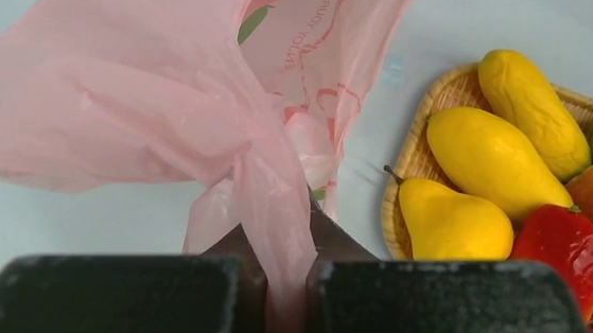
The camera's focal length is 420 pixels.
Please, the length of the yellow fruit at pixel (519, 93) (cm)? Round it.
11

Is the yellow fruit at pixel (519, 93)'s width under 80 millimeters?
yes

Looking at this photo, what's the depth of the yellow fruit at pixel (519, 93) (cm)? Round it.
31

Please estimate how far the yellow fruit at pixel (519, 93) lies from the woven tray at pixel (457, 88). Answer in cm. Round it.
5

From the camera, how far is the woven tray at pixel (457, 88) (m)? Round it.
0.35

